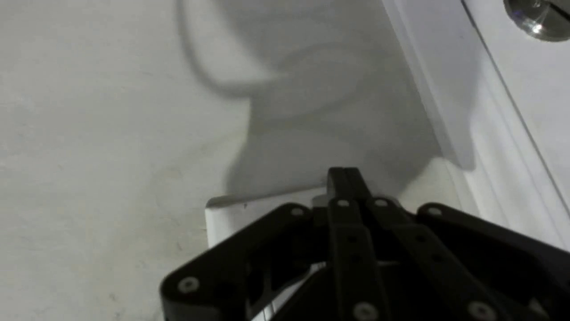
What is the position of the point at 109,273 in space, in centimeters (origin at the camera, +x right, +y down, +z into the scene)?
(-9.1, 5.7, 16.7)

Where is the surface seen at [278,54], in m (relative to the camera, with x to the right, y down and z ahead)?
(-0.006, -0.073, 0.224)

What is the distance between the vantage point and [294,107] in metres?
0.210

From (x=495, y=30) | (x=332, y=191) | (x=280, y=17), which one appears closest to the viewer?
(x=332, y=191)

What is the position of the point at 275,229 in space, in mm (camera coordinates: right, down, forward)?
(-4, 23, 110)

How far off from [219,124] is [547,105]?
230 millimetres

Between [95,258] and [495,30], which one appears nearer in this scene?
[95,258]

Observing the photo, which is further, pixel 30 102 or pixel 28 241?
pixel 30 102

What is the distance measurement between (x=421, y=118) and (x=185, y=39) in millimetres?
167

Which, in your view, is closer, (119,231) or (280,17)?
(119,231)

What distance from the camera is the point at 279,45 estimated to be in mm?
227

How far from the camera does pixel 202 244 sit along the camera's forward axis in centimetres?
17.5

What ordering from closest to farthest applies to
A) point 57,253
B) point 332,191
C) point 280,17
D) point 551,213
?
point 332,191 < point 57,253 < point 551,213 < point 280,17

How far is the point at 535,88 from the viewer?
238 millimetres

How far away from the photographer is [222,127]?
20.1cm

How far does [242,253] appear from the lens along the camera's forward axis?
98mm

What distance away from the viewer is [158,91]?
20.7cm

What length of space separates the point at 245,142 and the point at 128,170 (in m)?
0.068

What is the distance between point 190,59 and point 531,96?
0.241m

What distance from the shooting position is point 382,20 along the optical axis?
0.797 feet

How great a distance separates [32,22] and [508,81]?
1.094 feet

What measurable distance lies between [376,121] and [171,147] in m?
0.128

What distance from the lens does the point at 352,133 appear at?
20.6 centimetres
